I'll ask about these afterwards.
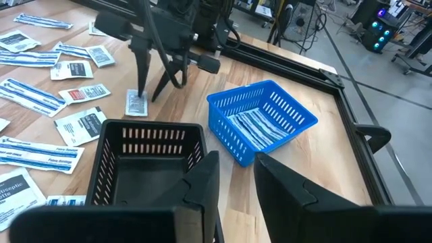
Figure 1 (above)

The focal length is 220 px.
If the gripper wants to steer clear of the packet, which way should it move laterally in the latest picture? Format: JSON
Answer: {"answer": "right"}
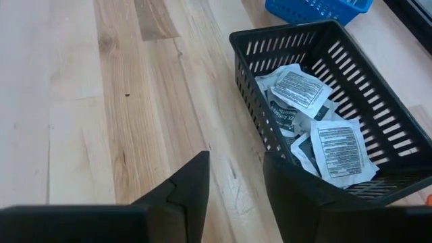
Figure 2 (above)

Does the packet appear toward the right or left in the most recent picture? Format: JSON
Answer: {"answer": "right"}
